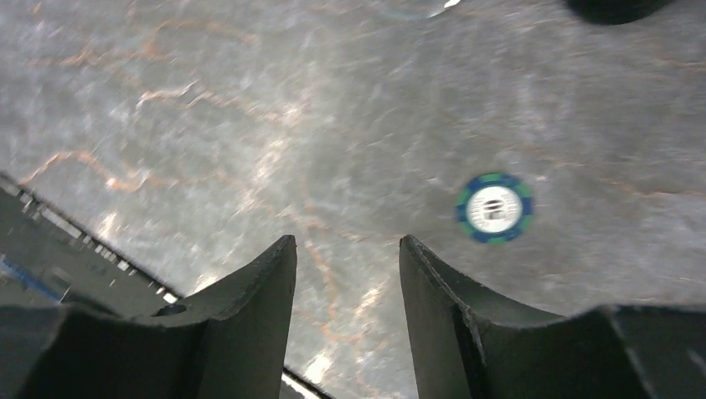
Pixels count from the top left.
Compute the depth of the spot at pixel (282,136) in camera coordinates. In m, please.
0.212
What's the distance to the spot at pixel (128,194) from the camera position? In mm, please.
240
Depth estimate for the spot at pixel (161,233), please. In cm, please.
24.2
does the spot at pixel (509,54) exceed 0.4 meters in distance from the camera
no
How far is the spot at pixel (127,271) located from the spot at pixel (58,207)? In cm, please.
6.7
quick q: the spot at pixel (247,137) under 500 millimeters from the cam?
yes
